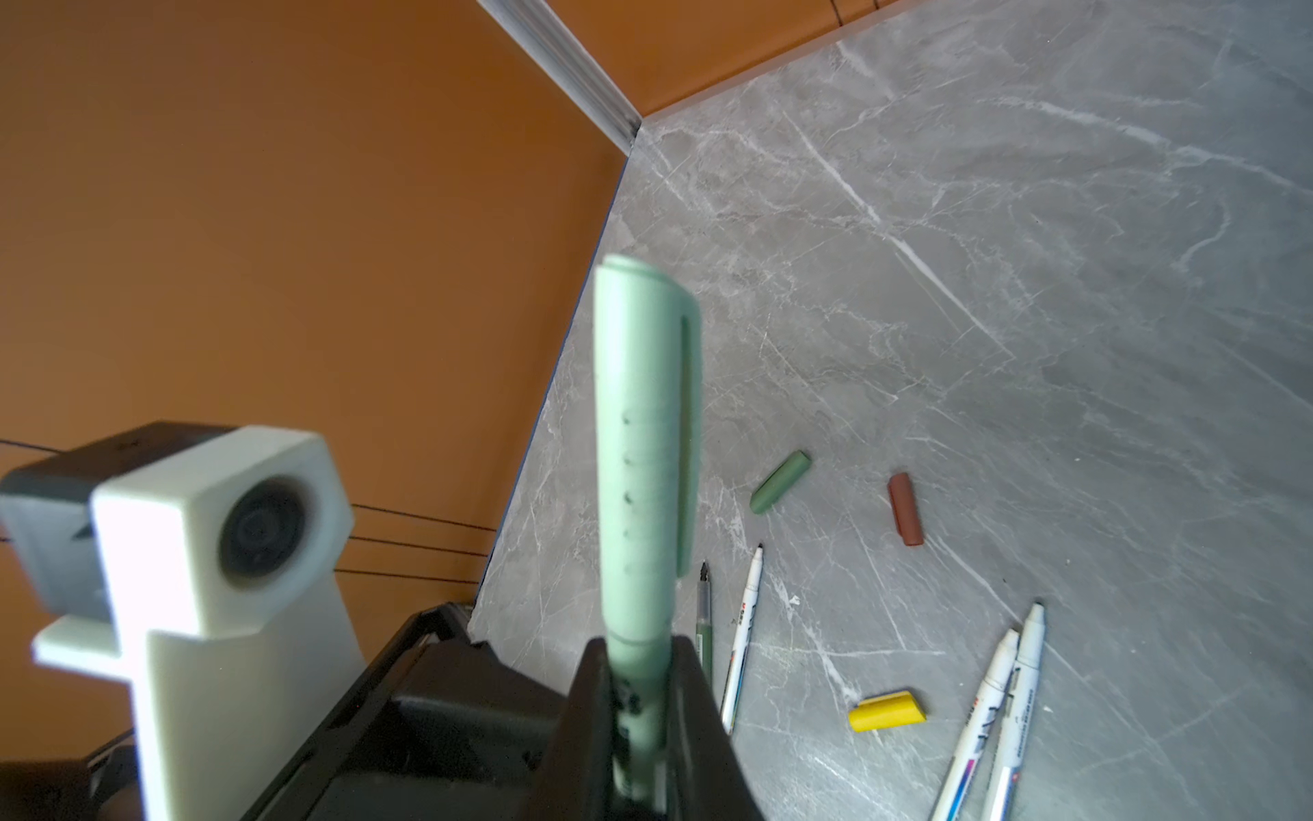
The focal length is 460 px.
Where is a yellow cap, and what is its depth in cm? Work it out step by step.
Location: (886, 711)
Opposite edges: (848, 717), (919, 705)
Size in the image = √((919 - 848)² + (717 - 705)²) = 72 px
Real size ≈ 4.0 cm
Distance = focal length × real size / size in the image = 460 × 4.0 / 72 = 25.6 cm
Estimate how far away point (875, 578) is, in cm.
29.9
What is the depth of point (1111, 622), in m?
0.226
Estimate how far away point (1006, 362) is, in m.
0.289
